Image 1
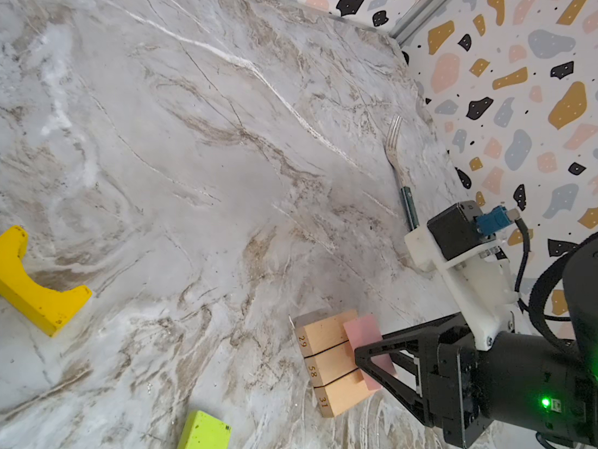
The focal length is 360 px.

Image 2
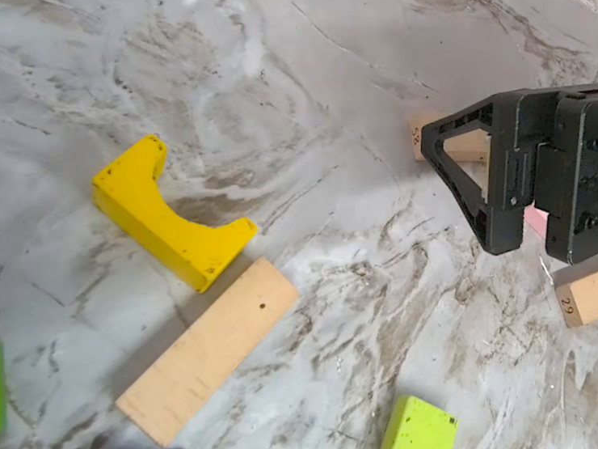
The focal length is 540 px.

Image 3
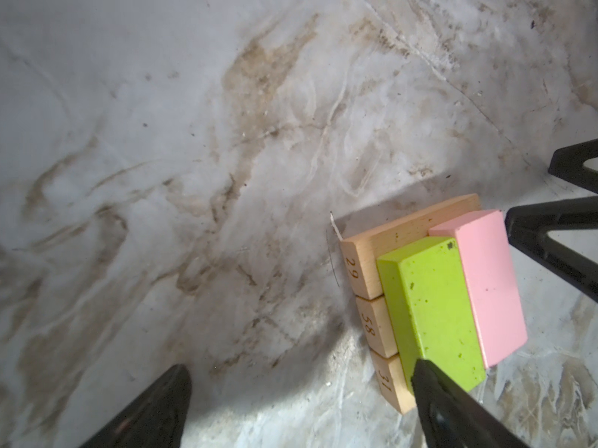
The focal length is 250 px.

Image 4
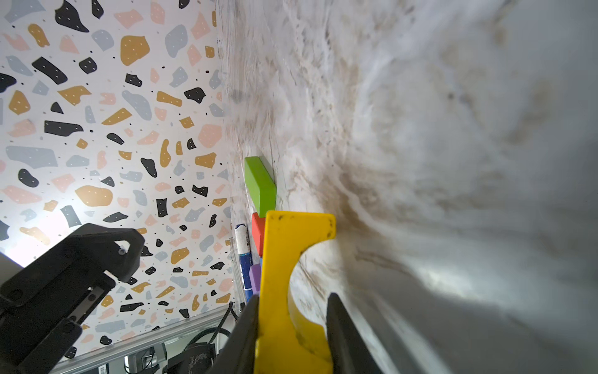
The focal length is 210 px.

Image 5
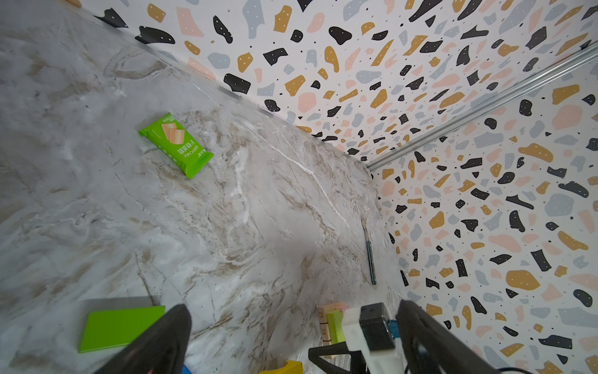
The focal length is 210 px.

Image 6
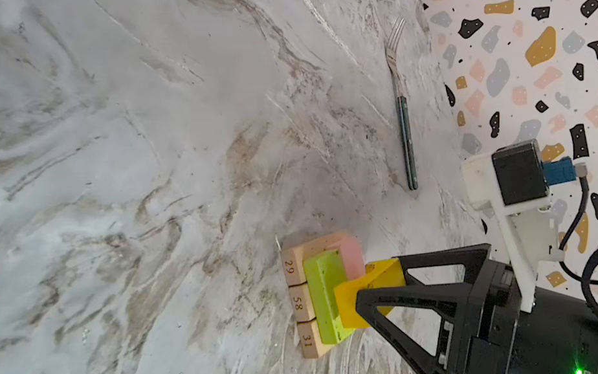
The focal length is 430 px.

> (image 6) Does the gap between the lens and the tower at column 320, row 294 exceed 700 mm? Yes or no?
No
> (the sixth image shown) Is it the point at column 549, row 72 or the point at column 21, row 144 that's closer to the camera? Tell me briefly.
The point at column 21, row 144 is closest.
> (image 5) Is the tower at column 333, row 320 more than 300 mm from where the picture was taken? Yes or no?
Yes
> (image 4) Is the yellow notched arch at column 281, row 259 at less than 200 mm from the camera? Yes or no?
Yes
